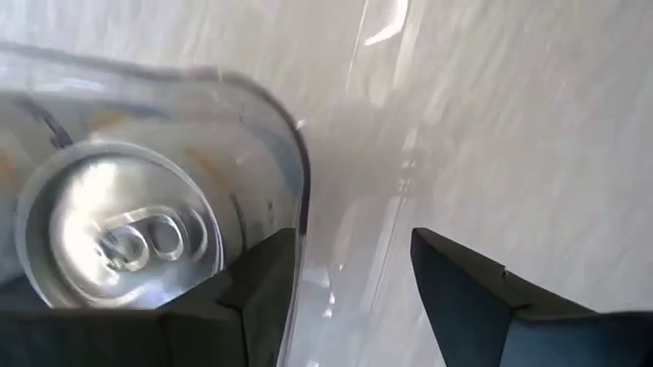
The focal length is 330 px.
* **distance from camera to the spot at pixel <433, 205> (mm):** 201
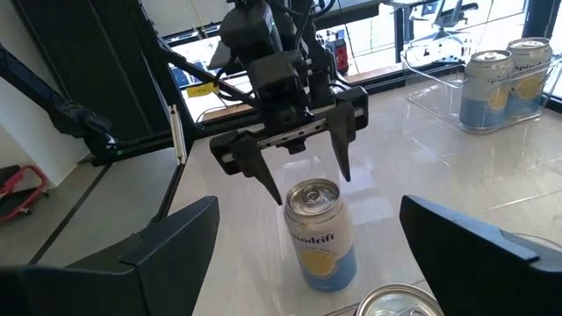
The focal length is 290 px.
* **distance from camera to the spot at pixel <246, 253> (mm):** 402
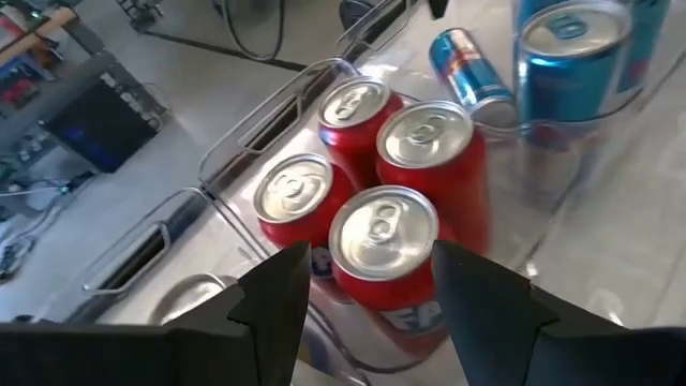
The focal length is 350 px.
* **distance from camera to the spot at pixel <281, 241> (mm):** 210
